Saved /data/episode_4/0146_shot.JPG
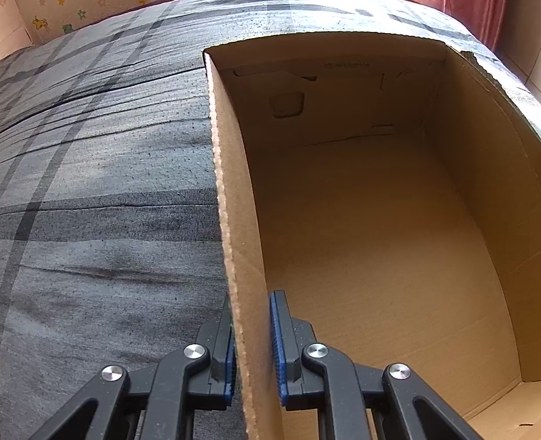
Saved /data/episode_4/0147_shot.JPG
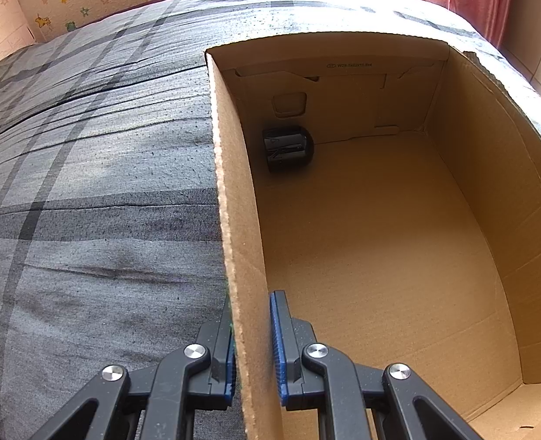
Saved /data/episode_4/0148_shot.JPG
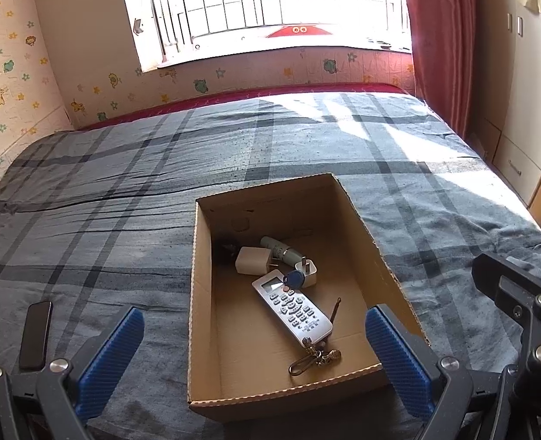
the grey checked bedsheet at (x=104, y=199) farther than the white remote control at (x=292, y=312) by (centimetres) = 30.8
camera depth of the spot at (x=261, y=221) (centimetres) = 44.1
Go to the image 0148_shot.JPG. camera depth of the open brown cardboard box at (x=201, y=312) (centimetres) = 27.1
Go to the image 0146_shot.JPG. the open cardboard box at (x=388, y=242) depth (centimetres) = 20.0
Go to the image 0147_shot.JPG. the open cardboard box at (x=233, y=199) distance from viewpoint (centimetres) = 10.5
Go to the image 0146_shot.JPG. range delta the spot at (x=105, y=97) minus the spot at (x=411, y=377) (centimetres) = 28.7
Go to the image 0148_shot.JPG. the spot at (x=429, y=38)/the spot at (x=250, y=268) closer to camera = spot at (x=250, y=268)
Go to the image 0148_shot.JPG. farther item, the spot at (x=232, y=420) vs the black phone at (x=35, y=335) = black phone at (x=35, y=335)
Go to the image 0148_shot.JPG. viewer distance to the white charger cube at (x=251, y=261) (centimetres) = 40.7
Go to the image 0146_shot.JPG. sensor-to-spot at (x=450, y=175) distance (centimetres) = 22.6
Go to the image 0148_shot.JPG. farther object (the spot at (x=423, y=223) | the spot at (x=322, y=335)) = spot at (x=423, y=223)
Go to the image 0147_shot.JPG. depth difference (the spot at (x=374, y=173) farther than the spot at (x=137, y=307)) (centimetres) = 5.5
